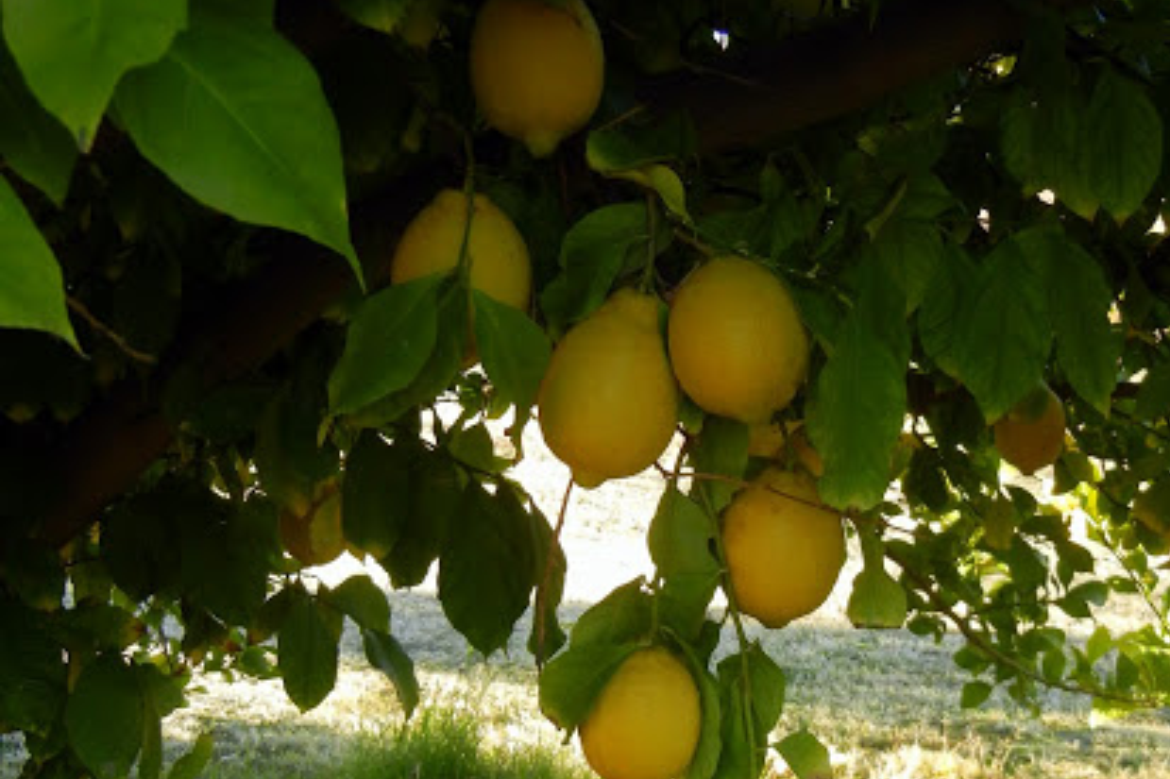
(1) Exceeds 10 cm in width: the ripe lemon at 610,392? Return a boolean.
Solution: false
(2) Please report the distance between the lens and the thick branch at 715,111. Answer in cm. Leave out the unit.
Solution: 127.0
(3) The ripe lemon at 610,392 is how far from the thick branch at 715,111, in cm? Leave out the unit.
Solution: 33.1
